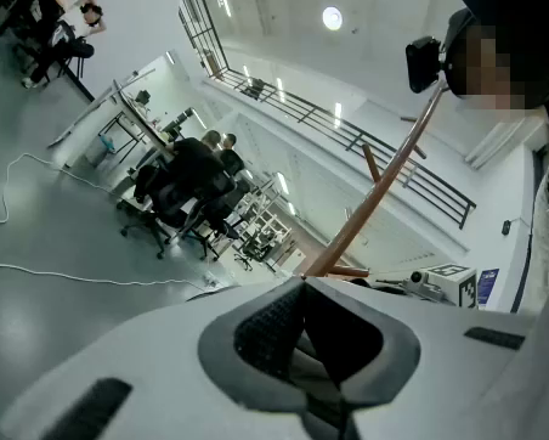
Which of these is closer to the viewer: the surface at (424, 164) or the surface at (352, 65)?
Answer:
The surface at (424, 164)
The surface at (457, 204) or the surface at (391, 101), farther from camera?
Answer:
The surface at (391, 101)
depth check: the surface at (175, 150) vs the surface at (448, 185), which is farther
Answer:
The surface at (448, 185)
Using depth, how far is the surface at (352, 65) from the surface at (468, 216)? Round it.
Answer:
Roughly 504 centimetres
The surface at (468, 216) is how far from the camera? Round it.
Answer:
Roughly 260 centimetres
